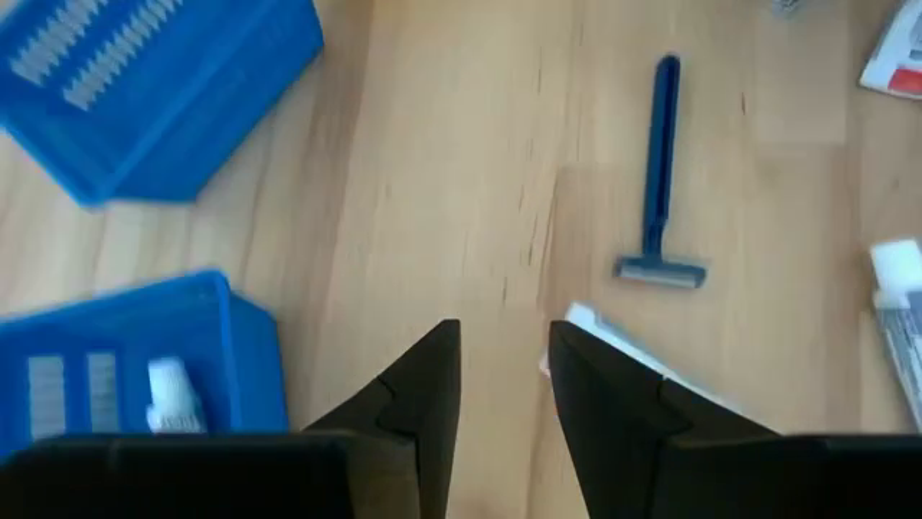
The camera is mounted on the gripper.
[request] With 20 cm more along my pointing direction, would I still be short of the blue razor at (661, 182)? Answer yes or no.
[reply] no
[request] The blue razor at (661, 182) — how much sideways and how much up or down to line up? Answer in a sentence.
[reply] The planar move that aligns the end effector with the blue razor at (661, 182) is 8.4 cm right and 1.6 cm up.
